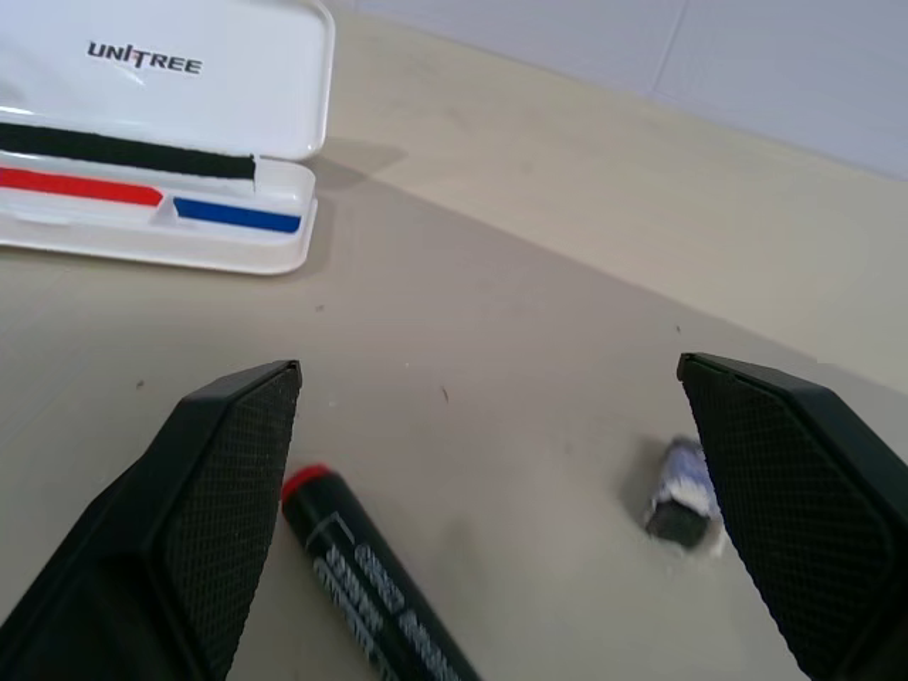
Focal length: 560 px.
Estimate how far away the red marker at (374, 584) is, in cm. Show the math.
Physical size ≈ 1.8 cm
Opposite edges: (339, 609), (402, 566)
Size in the image = √((402 − 339)² + (609 − 566)²) = 76 px
Depth = focal length × physical size ÷ size in the image = 560 × 1.8 ÷ 76 = 13.3 cm
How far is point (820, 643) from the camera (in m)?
0.07
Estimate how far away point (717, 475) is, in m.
0.09
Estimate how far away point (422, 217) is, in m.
0.32
